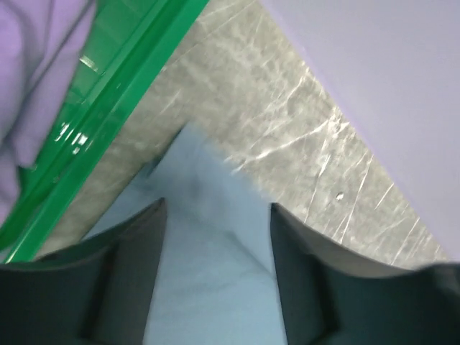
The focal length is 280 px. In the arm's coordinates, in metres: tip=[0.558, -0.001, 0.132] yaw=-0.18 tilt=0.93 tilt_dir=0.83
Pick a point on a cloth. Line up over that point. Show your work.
Cloth: pixel (44, 34)
Spot straight below the gripper: (145, 179)
Offset right in the picture ≈ -0.068 m
Offset up in the picture ≈ 0.096 m
Picture right, in the arm's axes = (cos(yaw), sin(yaw)) = (cos(-0.18), sin(-0.18)) = (0.984, -0.179)
Picture up, in the arm's axes = (-sin(yaw), cos(yaw)) = (0.179, 0.984)
Move = offset right × picture right + offset up × picture up = -0.068 × (0.984, -0.179) + 0.096 × (0.179, 0.984) = (-0.050, 0.107) m
Goal = tip + move = (0.558, -0.001) + (-0.050, 0.107) = (0.508, 0.106) m
Distance to move = √((-0.050)² + 0.107²) = 0.118 m
Lined up to begin with (within 0.02 m)? 0.118 ≥ 0.02, so no
